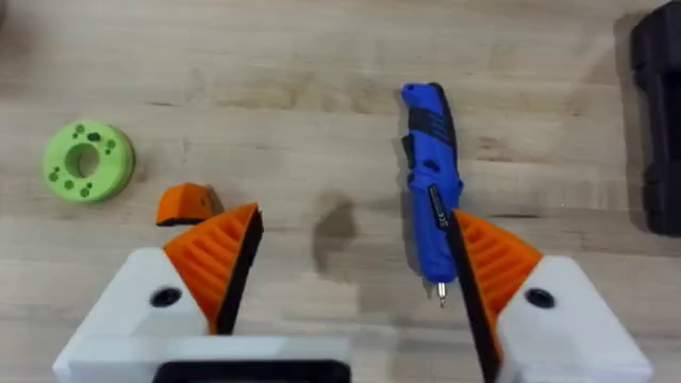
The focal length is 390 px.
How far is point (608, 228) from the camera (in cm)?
41.2
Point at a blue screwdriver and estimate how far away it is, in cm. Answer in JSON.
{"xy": [431, 182], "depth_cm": 38.1}
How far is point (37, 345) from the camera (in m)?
0.417
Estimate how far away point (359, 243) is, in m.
0.418
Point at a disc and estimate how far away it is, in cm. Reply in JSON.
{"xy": [87, 161], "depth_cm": 43.3}
